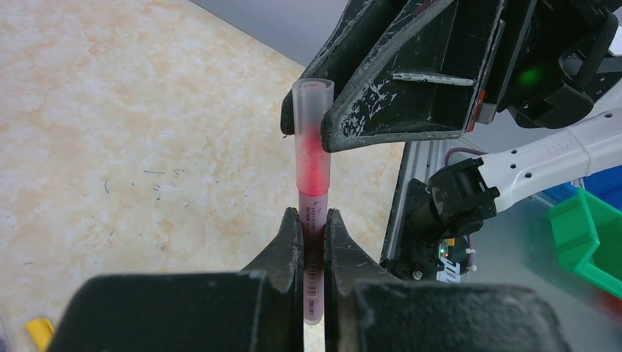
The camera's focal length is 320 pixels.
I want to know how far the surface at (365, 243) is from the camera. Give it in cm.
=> 47.3 cm
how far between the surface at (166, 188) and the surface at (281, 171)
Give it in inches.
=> 6.4 in
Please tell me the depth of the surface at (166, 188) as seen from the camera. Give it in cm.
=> 40.1 cm
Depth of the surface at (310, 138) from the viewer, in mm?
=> 102 mm
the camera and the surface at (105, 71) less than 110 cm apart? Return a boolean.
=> true
